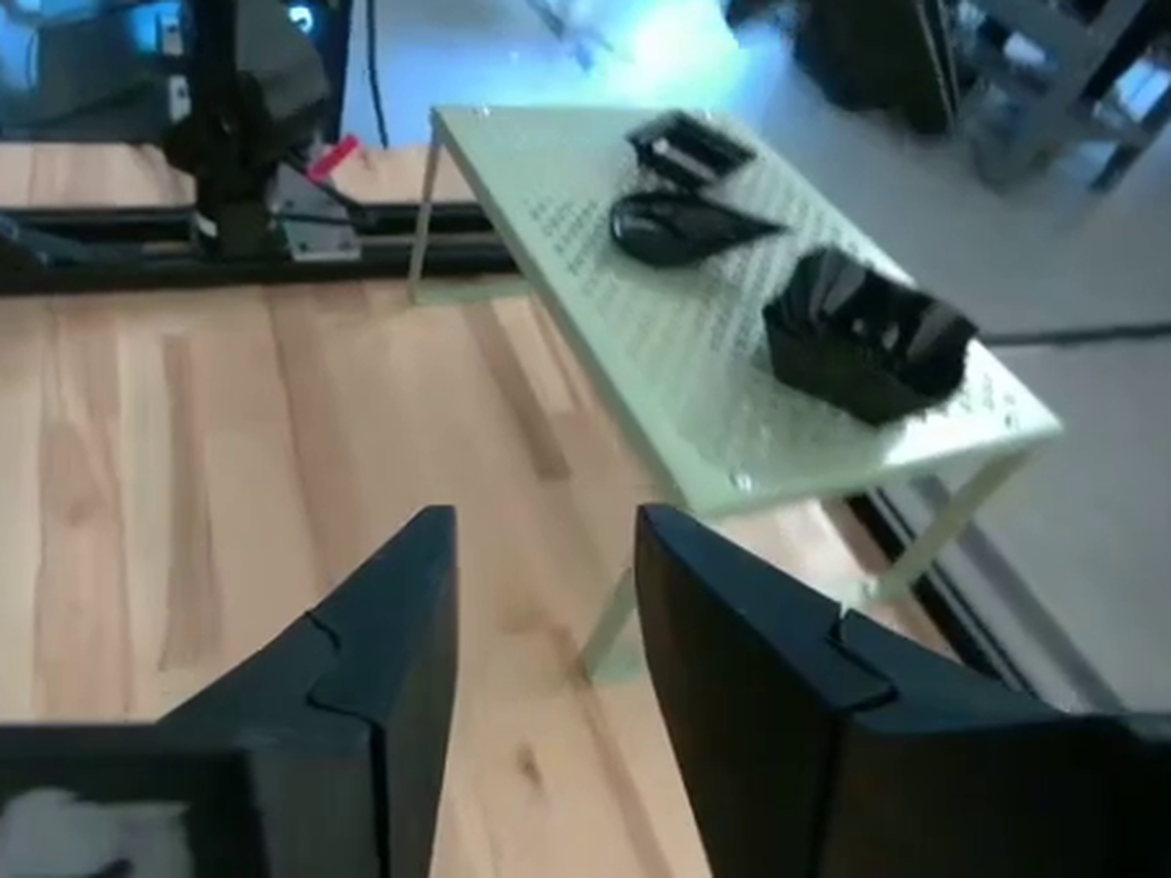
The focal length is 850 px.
Say the depth of the square plate at (x=866, y=330). No need to be exact.
Answer: about 396 millimetres
Wider than 200 millimetres? I mean the square plate at (x=866, y=330).
Answer: no
What's the length of the vector from the leaf plate at (x=682, y=226) to the square plate at (x=866, y=330)? No need to be exact.
Answer: about 108 millimetres
Find the depth of the leaf plate at (x=682, y=226). No need to be exact.
Answer: about 445 millimetres
